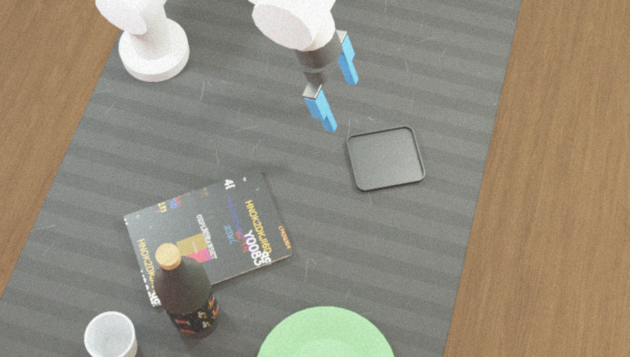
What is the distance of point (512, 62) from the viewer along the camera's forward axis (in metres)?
2.387

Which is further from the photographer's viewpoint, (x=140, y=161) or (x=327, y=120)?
(x=140, y=161)

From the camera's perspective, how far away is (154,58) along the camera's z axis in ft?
4.928

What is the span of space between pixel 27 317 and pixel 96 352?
6.26 inches

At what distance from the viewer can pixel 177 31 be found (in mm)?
1533

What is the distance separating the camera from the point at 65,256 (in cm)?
139.3

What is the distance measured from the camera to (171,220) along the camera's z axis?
55.31 inches

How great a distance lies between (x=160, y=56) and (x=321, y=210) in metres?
0.401

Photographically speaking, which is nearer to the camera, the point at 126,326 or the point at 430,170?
the point at 126,326

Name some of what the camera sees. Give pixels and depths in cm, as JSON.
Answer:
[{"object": "tray", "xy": [385, 158], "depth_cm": 146.5}, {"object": "bottle", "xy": [186, 293], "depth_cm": 115.1}]

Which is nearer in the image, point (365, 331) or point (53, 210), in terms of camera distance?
point (365, 331)

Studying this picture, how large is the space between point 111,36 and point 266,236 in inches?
49.08

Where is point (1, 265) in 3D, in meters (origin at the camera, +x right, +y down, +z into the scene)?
(-0.793, 0.221, 2.135)

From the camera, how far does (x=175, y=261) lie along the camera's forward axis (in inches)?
42.30

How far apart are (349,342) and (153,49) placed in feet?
1.994

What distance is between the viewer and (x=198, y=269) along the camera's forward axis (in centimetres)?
117.1

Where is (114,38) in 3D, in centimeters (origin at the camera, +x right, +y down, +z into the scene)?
(-57.6, -40.1, 241.5)

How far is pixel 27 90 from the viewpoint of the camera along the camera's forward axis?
7.691ft
